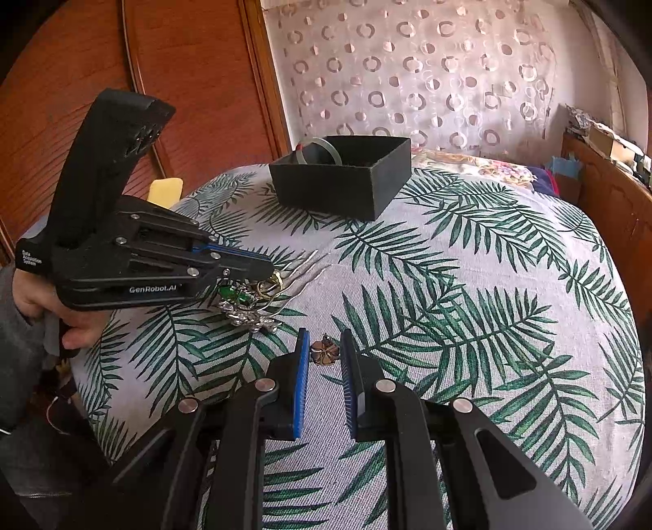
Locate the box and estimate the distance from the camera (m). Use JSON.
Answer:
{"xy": [342, 179], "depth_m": 0.222}

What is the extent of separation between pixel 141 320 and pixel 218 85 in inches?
46.68

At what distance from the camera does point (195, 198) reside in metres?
0.408

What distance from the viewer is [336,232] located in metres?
0.235

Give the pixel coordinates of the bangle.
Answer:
(320, 150)

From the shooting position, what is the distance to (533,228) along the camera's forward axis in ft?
0.633

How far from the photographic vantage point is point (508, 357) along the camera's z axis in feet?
0.377

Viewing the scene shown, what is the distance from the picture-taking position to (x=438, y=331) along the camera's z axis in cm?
14.1

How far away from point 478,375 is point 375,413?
82mm

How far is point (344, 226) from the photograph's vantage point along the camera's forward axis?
9.47 inches

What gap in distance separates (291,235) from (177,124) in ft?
3.142

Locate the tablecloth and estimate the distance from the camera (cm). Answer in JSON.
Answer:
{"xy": [468, 285], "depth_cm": 16.1}

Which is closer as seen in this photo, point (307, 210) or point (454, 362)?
point (454, 362)

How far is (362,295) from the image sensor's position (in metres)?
0.174

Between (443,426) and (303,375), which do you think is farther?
(303,375)

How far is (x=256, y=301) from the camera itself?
18.4cm

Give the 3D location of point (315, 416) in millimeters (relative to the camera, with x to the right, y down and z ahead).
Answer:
(-5, 74, 117)

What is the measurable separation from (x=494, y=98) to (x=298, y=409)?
7.122ft

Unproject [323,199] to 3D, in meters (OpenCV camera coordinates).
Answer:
(-0.001, -0.077, 0.253)

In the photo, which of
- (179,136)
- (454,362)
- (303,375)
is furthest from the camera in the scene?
(179,136)
